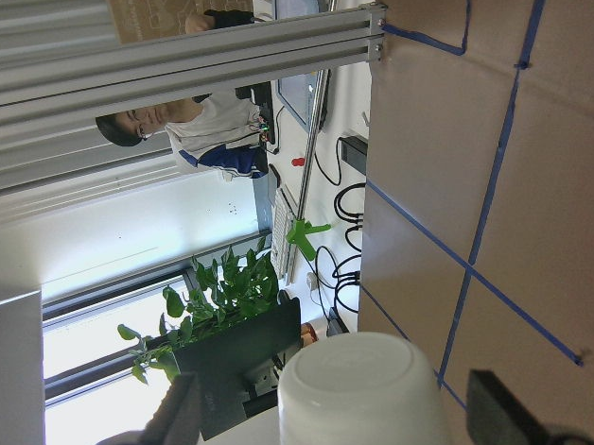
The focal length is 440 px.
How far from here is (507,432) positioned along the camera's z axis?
11.6 centimetres

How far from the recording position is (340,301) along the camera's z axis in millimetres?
979

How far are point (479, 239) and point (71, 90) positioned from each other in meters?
0.473

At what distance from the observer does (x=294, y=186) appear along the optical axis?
1259mm

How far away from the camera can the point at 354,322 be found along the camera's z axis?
110.4 centimetres

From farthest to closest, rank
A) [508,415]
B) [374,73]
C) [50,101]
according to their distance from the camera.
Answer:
[374,73] → [50,101] → [508,415]

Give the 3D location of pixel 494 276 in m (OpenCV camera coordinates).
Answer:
(0.232, 0.064, 0.517)

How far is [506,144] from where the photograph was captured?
1.453ft

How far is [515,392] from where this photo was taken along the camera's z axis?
546 millimetres

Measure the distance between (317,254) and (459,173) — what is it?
76.4 centimetres

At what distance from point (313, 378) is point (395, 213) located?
0.534 meters

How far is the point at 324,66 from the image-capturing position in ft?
1.784

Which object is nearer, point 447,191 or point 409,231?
point 447,191

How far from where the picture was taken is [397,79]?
568mm

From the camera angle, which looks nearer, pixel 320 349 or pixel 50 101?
pixel 320 349

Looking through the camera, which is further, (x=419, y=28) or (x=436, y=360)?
(x=436, y=360)

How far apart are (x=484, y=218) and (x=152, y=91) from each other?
39.5cm

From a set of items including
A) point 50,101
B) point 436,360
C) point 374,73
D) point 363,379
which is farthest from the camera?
point 436,360

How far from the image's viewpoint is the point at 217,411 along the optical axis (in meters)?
1.157

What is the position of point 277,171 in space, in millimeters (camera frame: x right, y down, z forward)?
(-60, -158, 1357)

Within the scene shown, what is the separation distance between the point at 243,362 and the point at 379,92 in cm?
75.9

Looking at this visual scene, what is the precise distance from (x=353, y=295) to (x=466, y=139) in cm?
57.9

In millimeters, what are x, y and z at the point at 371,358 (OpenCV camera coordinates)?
(28, 51, 164)
